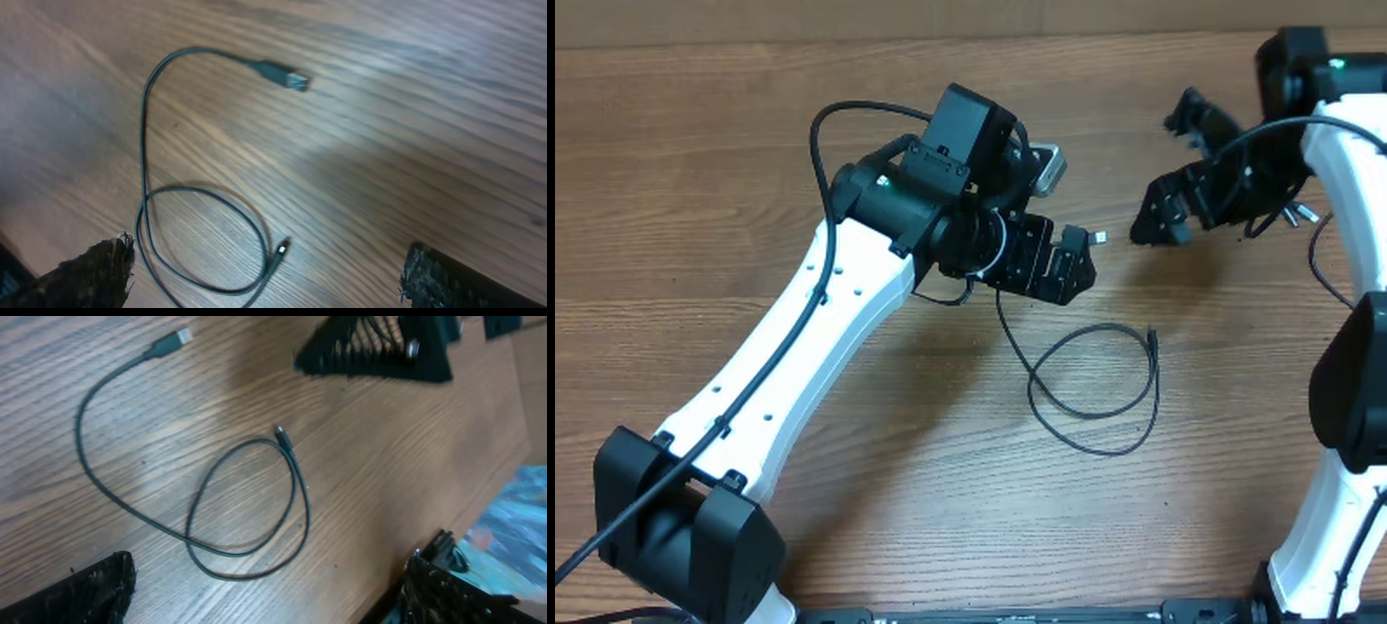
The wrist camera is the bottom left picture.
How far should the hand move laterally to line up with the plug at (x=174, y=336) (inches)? left by 3.6
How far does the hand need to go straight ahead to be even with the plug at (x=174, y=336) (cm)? 21.2
